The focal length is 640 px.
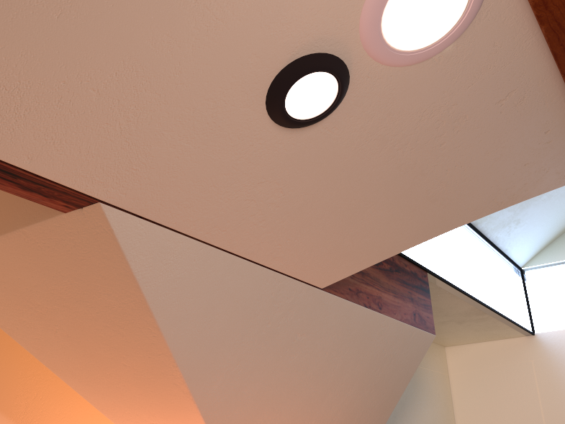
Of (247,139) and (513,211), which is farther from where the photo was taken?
(513,211)

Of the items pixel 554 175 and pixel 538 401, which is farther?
pixel 538 401

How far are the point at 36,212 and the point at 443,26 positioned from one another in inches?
46.7

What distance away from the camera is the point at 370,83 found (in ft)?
5.74

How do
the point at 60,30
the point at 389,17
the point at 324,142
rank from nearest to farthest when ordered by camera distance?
the point at 60,30
the point at 389,17
the point at 324,142

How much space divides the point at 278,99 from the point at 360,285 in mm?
1324

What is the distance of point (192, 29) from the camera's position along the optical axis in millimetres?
1396

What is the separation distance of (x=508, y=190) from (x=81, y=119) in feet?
5.73

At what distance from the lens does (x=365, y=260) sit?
243 centimetres

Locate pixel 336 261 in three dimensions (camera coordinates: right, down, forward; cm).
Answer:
(20, 18, 233)

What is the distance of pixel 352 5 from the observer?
154cm

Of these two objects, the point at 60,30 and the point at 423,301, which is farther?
the point at 423,301

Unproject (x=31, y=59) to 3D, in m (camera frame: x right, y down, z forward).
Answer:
(-0.49, -0.30, 1.27)

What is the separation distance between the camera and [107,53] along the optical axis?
1.34 m

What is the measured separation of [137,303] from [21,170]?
565mm

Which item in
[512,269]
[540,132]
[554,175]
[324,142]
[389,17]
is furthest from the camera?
[512,269]

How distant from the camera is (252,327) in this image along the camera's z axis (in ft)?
7.27

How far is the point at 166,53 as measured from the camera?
1.41 m

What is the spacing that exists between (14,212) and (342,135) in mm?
949

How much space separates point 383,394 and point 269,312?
48.3 inches

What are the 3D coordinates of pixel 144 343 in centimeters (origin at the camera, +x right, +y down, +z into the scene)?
(-43, 41, 198)

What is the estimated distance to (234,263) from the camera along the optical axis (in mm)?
2027

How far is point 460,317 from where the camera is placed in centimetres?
461
